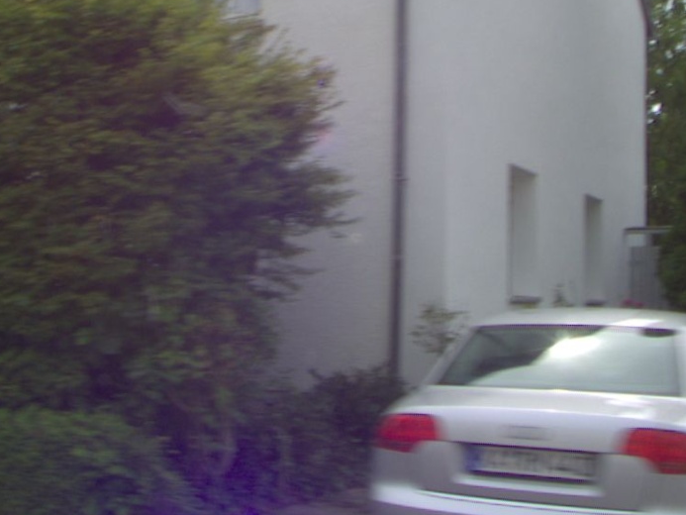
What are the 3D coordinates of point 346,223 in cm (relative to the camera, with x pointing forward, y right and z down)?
(944, 2, -32)

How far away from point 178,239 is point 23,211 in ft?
3.45

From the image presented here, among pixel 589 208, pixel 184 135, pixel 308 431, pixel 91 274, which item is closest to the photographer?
pixel 91 274

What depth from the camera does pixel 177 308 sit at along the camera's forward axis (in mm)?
5950

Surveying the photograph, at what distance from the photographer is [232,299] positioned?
621 cm

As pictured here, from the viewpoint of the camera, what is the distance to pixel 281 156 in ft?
22.9

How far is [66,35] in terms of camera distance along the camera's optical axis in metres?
6.28

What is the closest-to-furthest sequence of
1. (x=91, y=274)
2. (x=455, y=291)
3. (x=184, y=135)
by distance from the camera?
(x=91, y=274), (x=184, y=135), (x=455, y=291)

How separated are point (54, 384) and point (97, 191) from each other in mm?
1203

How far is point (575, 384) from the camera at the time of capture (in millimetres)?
4589

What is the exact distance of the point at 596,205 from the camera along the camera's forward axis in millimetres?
14378

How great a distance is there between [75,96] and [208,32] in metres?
1.05

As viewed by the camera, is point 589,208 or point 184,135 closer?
point 184,135

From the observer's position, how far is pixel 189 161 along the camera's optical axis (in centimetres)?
622

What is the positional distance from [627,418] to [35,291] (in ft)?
12.2

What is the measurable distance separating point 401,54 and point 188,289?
4.01m

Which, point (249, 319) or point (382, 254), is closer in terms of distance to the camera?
point (249, 319)

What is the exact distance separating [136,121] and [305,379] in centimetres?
392

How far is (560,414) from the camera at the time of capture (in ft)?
13.4

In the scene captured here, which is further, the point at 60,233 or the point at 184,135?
the point at 184,135

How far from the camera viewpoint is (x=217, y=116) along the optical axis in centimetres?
569

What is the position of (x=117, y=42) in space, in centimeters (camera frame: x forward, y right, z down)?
(645, -153, -139)

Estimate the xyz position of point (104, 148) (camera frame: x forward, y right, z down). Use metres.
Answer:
(6.19, -1.55, -0.68)
